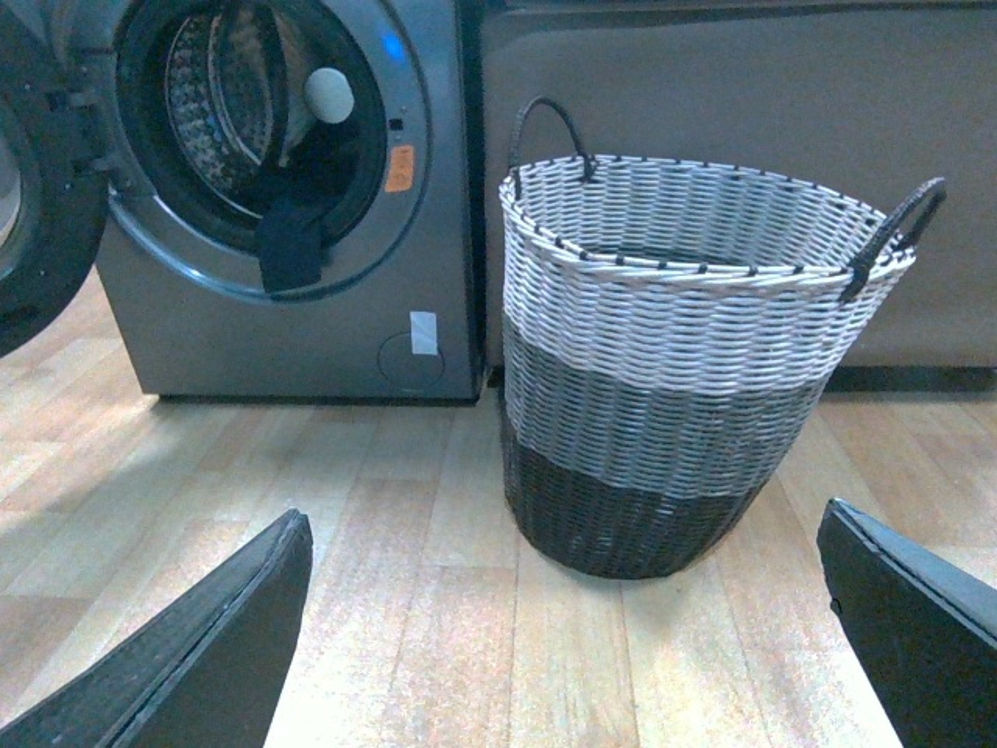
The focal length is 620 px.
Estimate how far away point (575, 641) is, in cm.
69.7
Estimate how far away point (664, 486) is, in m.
0.663
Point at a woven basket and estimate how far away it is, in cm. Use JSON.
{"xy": [676, 416], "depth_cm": 61.5}
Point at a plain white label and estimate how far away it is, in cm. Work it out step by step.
Location: (424, 320)
Endpoints: (423, 312), (423, 354)
Apparent size = 354 - 312 = 42 px
Physical size ≈ 6.6 cm
Distance = focal length · physical size / apparent size = 620 · 6.6 / 42 = 97.4 cm
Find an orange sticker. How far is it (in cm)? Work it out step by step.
Location: (402, 155)
Endpoints: (399, 147), (399, 192)
Apparent size = 192 - 147 = 45 px
Physical size ≈ 5.7 cm
Distance = focal length · physical size / apparent size = 620 · 5.7 / 45 = 78.5 cm
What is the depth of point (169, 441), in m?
1.017
